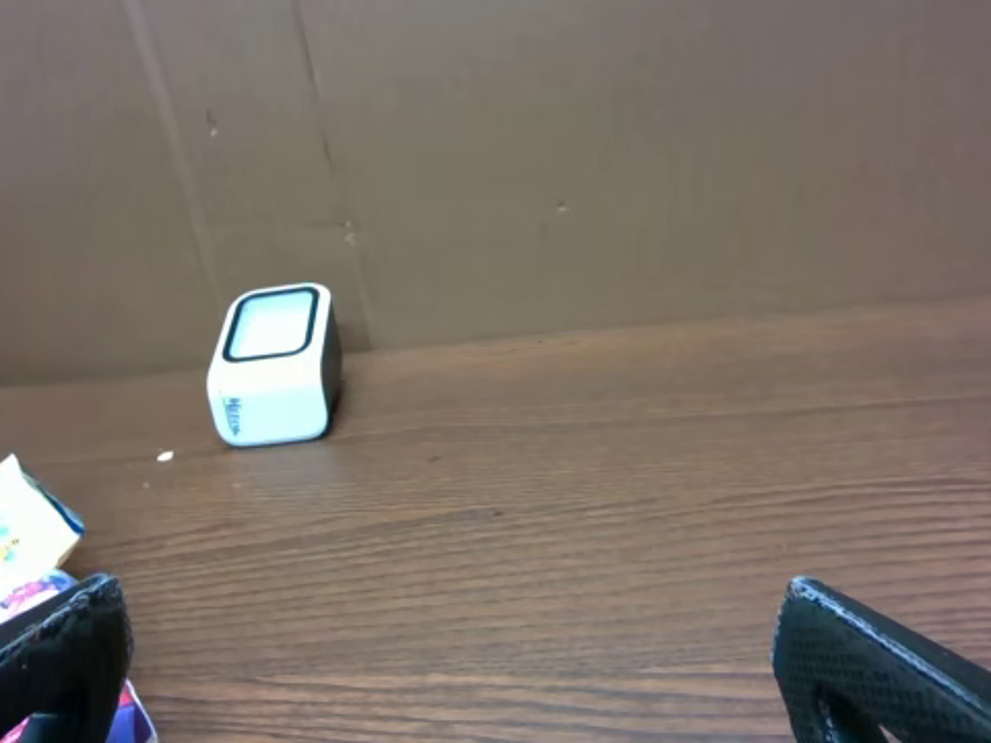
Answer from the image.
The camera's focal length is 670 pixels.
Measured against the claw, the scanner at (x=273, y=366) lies left.
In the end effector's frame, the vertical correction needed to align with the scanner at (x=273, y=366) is 13.7 centimeters down.
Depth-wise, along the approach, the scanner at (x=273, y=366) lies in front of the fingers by 38.7 centimeters.
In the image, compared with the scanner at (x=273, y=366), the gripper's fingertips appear lower.
